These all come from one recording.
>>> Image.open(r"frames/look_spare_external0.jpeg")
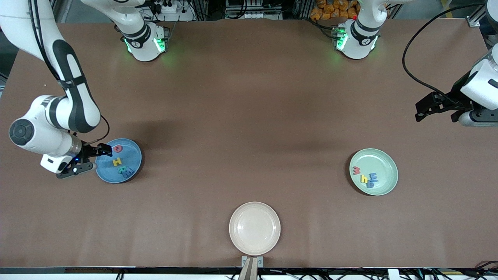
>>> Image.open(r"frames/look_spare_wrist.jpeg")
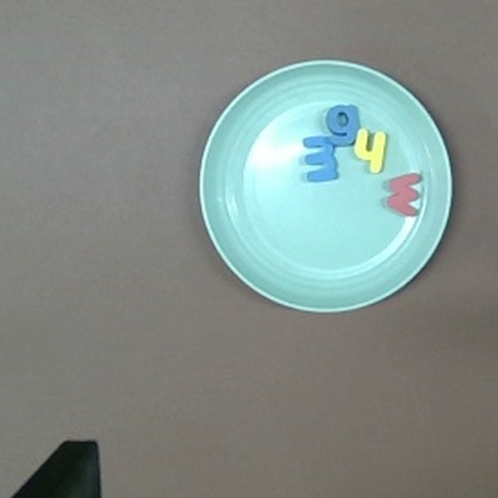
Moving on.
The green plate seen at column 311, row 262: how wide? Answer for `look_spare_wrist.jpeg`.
about 0.199 m
